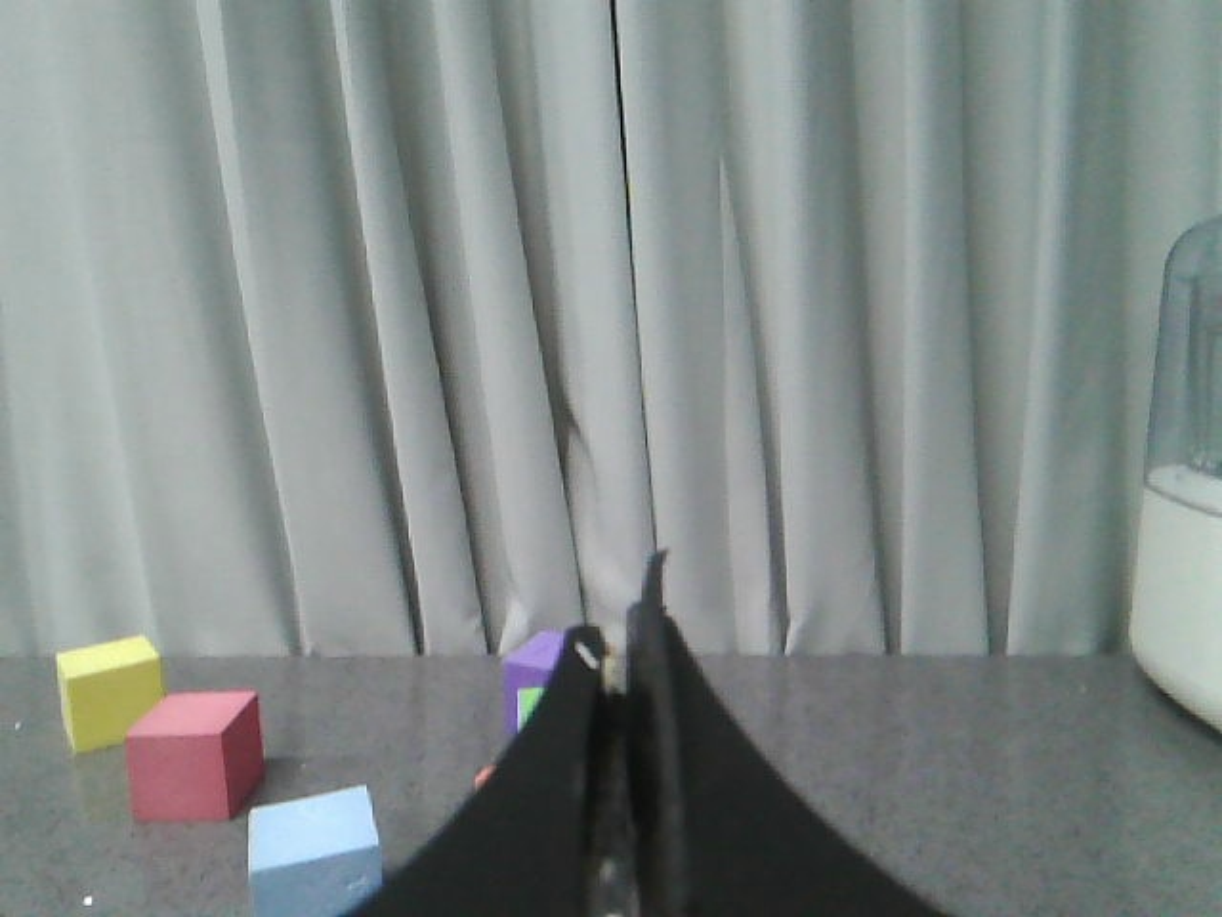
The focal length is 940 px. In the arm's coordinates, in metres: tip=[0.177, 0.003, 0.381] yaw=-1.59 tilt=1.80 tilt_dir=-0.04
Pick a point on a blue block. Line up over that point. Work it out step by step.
Blue block: pixel (316, 851)
Where the gripper would land: below the image
Gap right in the image ~ -0.161 m
Gap up in the image ~ 0.317 m
Image right, in the arm's axes = (cos(yaw), sin(yaw)) = (cos(-1.59), sin(-1.59)) = (-0.019, -1.000)
Image up, in the arm's axes = (-sin(yaw), cos(yaw)) = (1.000, -0.019)
Move = gap right * image right + gap up * image up = -0.161 * (-0.019, -1.000) + 0.317 * (1.000, -0.019) = (0.320, 0.155) m
Target = tip + move = (0.177, 0.003) + (0.320, 0.155) = (0.497, 0.158) m
Distance to move = sqrt(0.320**2 + 0.155**2) = 0.356 m
Lined up before the move (within 0.02 m)? 0.356 >= 0.02, so no
